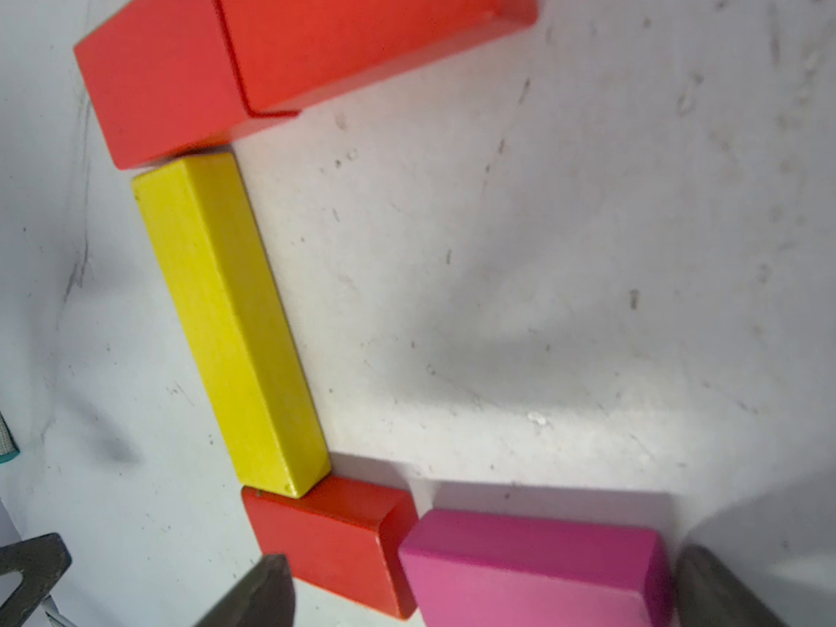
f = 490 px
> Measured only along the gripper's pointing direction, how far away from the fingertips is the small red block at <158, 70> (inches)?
About 2.2 inches.
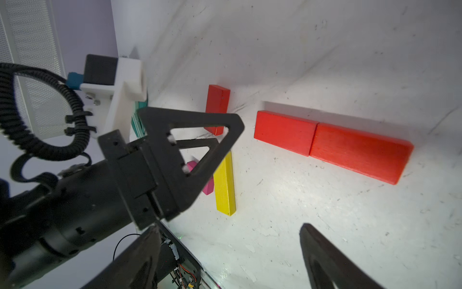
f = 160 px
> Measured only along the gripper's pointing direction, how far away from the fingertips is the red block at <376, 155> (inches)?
About 1.6 inches.
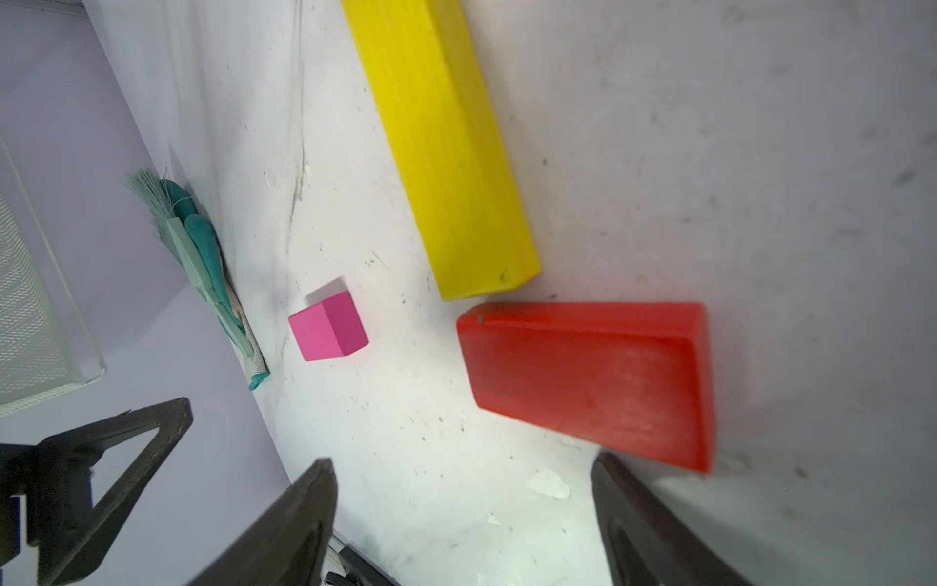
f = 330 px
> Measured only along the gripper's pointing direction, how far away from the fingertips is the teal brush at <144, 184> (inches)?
About 10.2 inches.
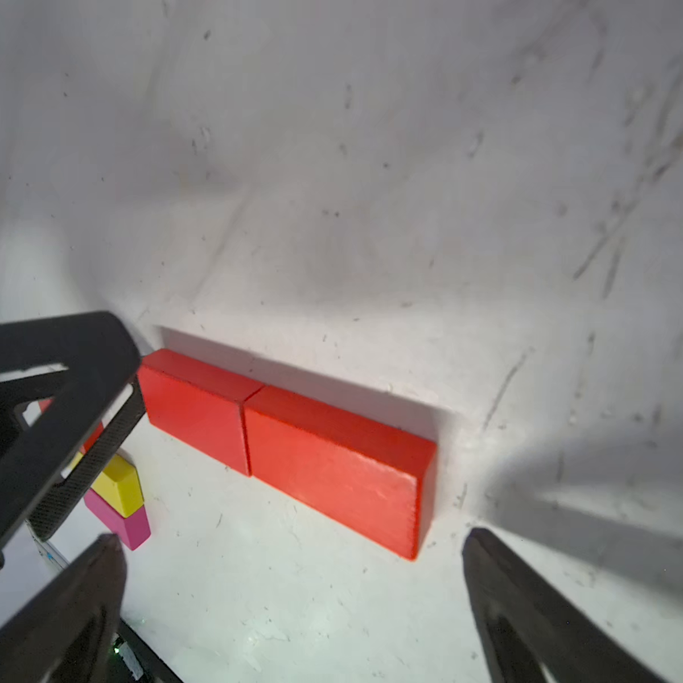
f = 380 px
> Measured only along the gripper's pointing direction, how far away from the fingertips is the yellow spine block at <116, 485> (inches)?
About 4.2 inches.
